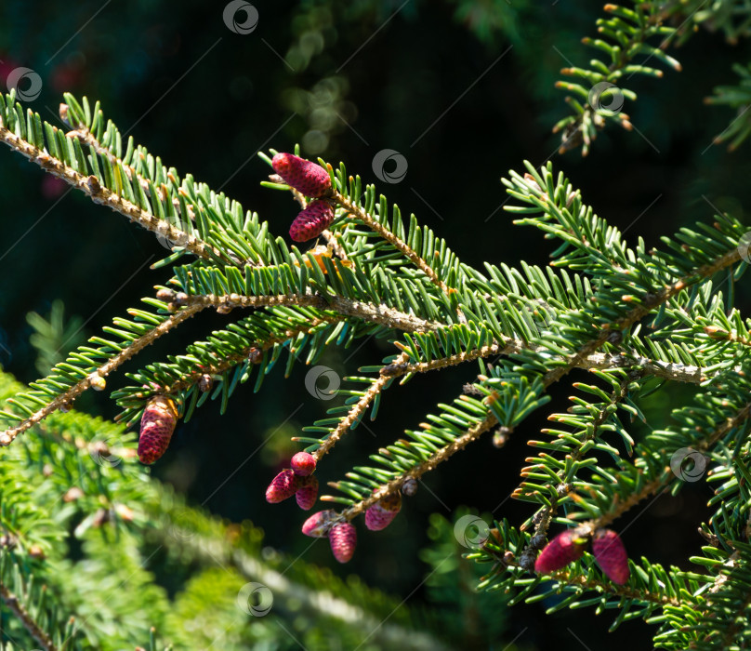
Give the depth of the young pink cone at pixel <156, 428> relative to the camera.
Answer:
0.349 m
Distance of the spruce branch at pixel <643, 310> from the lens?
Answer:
0.327 m
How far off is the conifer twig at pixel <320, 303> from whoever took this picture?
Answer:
0.357 m
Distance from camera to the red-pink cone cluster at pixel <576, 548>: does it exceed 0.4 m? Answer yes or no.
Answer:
no
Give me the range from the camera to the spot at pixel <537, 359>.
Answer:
0.317 m
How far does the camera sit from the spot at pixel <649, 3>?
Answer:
0.388 m
